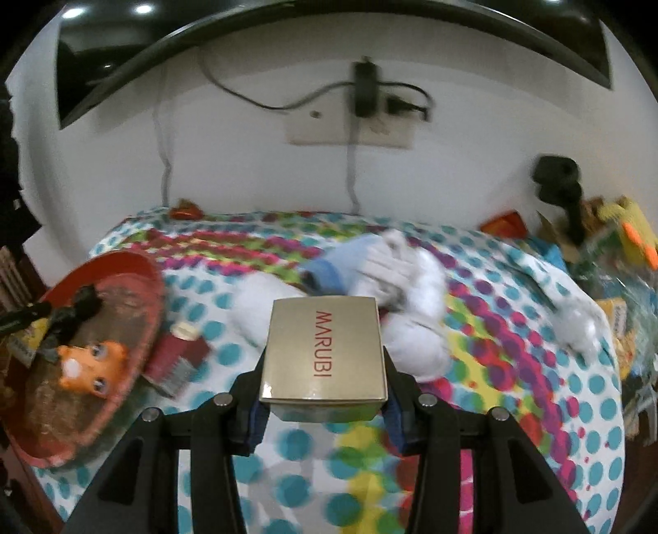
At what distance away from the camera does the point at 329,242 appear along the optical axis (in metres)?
0.331

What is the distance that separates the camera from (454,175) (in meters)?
0.306

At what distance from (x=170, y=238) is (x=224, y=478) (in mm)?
422

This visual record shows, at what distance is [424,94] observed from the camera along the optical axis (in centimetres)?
24.0

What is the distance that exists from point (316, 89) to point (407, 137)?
139mm

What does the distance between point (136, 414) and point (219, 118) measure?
0.406 metres

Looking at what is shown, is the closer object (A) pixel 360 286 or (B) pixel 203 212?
(A) pixel 360 286

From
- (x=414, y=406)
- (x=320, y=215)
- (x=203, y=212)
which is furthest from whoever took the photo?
(x=203, y=212)

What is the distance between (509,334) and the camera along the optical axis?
19.9 cm

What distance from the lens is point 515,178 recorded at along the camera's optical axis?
277 mm

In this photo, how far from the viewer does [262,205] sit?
405 mm

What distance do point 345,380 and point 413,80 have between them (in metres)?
0.349

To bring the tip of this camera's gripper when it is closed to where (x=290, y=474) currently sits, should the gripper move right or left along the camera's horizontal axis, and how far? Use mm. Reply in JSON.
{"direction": "left", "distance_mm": 23}

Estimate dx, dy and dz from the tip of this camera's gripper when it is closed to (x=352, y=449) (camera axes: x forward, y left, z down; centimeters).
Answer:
(1.3, -1.8, 7.5)

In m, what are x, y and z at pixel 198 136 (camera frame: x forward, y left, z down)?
(0.334, 0.212, -0.248)

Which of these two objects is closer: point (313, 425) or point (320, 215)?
point (313, 425)

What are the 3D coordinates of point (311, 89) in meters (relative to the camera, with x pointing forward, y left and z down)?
(0.264, 0.017, -0.261)

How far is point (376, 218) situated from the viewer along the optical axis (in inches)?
14.57

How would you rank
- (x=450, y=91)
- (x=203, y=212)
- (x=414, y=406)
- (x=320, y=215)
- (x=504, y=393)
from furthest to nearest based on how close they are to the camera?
(x=203, y=212) → (x=320, y=215) → (x=450, y=91) → (x=504, y=393) → (x=414, y=406)

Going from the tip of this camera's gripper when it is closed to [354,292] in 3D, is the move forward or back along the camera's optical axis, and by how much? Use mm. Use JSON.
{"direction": "forward", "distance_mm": 84}

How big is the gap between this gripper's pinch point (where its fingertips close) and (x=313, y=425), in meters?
0.069

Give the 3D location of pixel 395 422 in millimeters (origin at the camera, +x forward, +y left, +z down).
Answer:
(73, -24, 46)

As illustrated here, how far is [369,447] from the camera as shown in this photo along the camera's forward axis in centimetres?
14.2

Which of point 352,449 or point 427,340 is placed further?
point 427,340

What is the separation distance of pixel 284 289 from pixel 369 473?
0.495 ft

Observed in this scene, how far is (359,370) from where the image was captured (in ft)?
0.281

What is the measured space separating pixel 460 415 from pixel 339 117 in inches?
13.57
